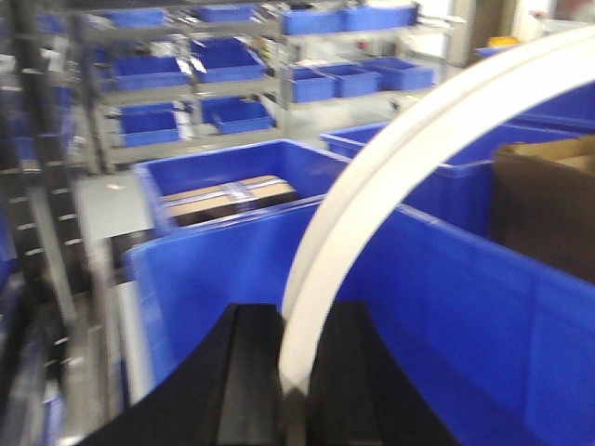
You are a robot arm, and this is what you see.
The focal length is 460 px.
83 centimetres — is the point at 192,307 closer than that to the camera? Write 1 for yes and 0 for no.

1

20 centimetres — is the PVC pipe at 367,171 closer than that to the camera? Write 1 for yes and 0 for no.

1

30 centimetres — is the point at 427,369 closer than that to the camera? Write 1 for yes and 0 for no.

0

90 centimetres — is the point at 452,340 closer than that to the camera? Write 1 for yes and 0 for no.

1

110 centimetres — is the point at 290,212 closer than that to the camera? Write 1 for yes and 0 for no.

1

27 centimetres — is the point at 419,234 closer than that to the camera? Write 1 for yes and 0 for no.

0

